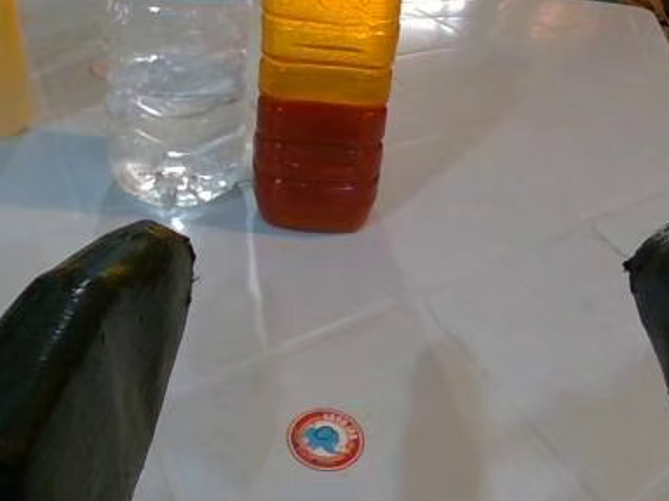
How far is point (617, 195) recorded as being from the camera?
372 mm

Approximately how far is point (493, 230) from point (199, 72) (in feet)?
0.492

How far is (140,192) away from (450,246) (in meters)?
0.139

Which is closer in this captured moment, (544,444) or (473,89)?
(544,444)

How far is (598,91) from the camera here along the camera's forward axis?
50.4 cm

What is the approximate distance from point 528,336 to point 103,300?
0.709 ft

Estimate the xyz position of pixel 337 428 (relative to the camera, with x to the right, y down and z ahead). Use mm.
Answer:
(1, 54, 221)

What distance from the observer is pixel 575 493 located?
0.209 m

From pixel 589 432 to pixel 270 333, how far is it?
0.367 ft

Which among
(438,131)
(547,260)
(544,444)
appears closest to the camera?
(544,444)

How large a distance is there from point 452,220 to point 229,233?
105 millimetres

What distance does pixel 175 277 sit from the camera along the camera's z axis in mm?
97

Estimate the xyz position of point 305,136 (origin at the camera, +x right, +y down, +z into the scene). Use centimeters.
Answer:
(-1.1, -4.6, 28.4)

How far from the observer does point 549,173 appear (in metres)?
0.385

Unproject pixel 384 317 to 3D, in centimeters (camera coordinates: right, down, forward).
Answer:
(1.9, 2.5, 26.8)

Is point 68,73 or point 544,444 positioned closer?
point 544,444

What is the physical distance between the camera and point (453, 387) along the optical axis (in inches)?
9.46

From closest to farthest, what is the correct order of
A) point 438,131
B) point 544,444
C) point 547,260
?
point 544,444 < point 547,260 < point 438,131

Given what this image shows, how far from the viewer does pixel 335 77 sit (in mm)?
268

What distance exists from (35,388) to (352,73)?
0.223m

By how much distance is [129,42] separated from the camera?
0.276 meters

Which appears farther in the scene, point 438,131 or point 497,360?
point 438,131

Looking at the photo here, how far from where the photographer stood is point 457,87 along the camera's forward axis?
1.573 ft
